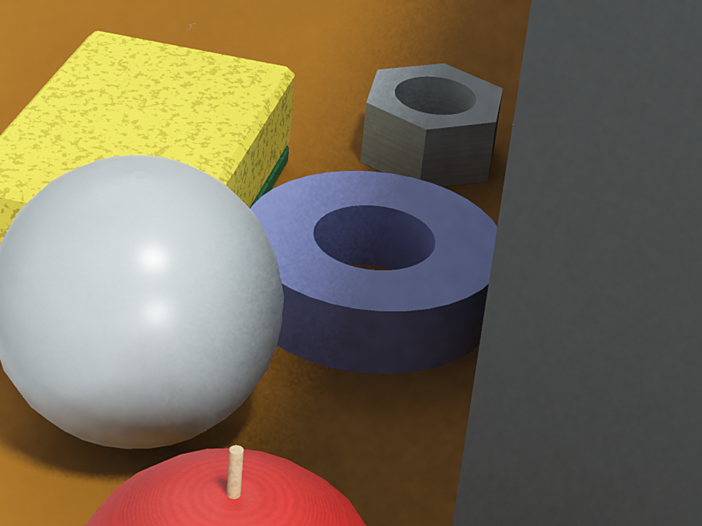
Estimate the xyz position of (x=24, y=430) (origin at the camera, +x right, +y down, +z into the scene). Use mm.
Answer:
(-76, 39, 426)

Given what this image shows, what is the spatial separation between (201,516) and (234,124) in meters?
0.19

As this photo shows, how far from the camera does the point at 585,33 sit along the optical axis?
26.4 cm

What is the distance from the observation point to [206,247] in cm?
39.0

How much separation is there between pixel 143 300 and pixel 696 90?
154 mm

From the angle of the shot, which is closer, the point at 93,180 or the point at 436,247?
the point at 93,180

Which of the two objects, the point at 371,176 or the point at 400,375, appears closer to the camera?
the point at 400,375

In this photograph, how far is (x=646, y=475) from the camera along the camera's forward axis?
30.2 cm

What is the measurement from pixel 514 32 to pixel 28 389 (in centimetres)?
28.7

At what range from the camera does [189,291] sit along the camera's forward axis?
385 mm

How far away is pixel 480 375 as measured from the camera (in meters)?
0.30

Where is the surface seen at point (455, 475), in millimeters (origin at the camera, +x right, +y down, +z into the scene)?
(24, 50, 425)

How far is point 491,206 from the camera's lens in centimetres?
53.1

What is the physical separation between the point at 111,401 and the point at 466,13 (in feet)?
0.96

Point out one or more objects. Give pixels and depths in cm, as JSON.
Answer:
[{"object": "nut", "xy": [431, 136], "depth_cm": 52.6}, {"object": "ball", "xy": [137, 302], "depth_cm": 38.2}]

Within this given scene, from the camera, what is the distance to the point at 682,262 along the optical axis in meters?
0.28

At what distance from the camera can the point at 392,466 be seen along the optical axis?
0.43 meters

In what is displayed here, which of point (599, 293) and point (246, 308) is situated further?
point (246, 308)
